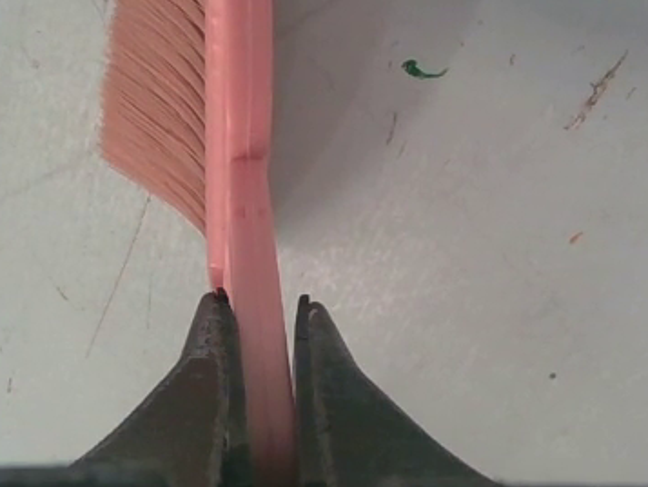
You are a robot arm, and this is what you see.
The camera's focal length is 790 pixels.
> Quick one: depth of the point at column 313, row 409? Reply in plain English.
Approximately 95 mm.
> I'm trying to figure out if the point at column 184, row 420 or the point at column 302, row 149 is closer to the camera. Which? Reply in plain English.
I'd say the point at column 184, row 420.
> Please report the distance between the lens and the point at column 88, row 264. Reply in plain English.
I'd estimate 282 mm.
